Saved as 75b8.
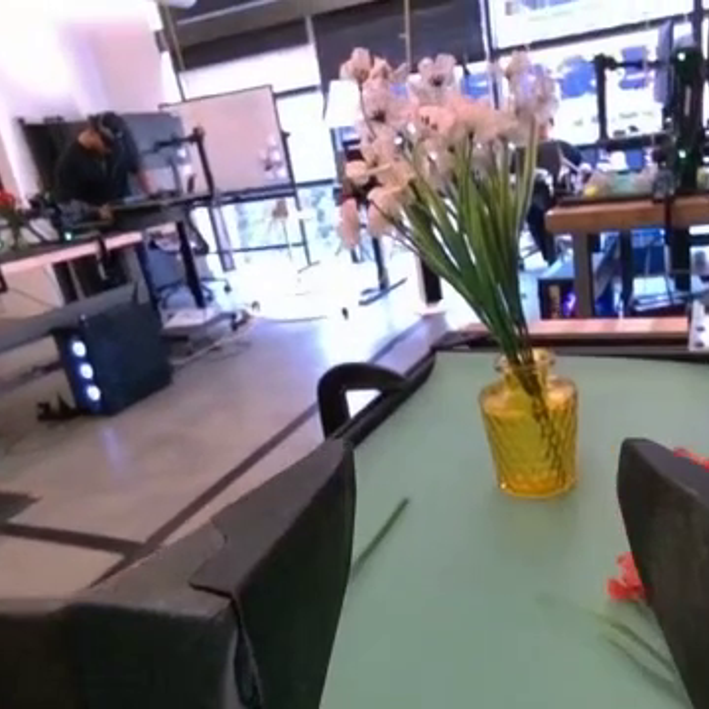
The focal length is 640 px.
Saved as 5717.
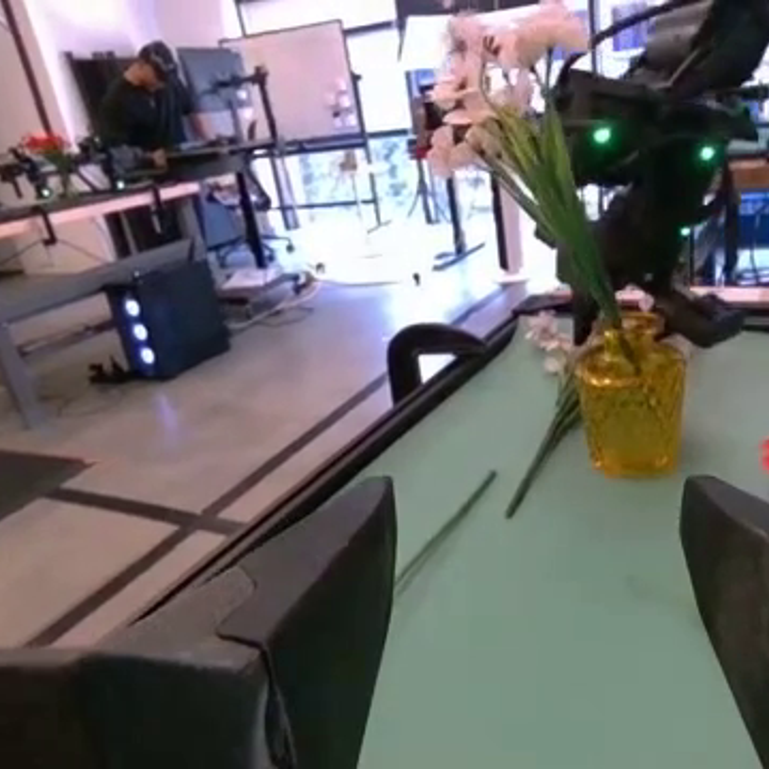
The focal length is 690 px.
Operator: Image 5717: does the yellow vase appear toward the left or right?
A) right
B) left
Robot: A
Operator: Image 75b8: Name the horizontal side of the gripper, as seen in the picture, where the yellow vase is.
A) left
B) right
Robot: B
